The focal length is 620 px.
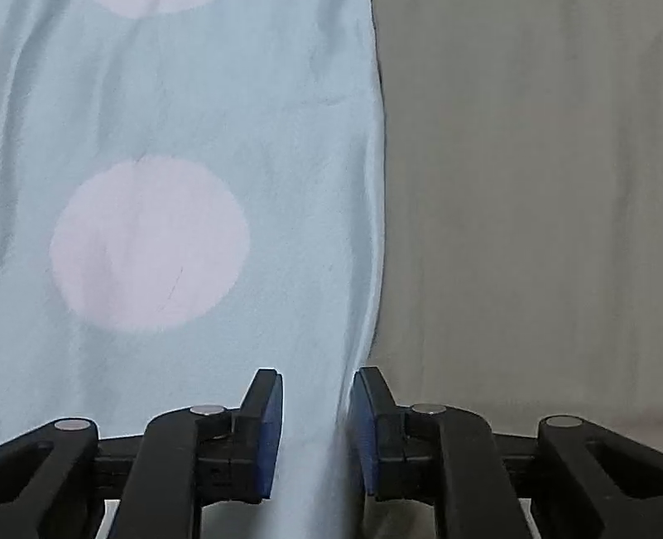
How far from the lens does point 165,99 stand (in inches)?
9.66

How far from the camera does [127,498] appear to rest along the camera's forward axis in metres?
0.074

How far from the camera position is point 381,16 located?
0.292m

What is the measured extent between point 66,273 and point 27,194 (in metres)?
0.038

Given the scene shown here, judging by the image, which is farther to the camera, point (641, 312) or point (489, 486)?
point (641, 312)

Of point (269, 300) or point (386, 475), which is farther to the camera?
point (269, 300)

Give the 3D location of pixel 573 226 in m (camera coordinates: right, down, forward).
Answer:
(0.107, -0.018, 0.258)

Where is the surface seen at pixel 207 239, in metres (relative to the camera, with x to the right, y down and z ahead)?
(-0.045, -0.011, 0.223)

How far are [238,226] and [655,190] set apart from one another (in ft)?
0.687

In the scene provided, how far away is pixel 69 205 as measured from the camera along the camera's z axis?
0.217m

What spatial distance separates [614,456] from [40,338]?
0.181 metres

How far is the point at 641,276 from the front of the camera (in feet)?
0.834

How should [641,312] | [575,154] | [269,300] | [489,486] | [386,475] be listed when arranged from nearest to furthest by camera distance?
[489,486] < [386,475] < [269,300] < [641,312] < [575,154]

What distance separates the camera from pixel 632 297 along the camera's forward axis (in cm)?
24.7

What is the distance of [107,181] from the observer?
0.224 m

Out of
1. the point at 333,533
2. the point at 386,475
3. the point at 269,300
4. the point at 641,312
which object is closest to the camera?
the point at 386,475

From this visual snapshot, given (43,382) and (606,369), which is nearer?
(43,382)

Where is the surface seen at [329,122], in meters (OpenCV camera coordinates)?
(-0.001, -0.062, 0.257)

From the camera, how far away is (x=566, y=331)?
0.232 meters

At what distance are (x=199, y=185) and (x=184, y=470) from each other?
16.4 centimetres

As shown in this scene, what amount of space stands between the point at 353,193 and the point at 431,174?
0.036 meters

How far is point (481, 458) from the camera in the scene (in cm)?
8.8

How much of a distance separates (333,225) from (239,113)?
6.4 cm
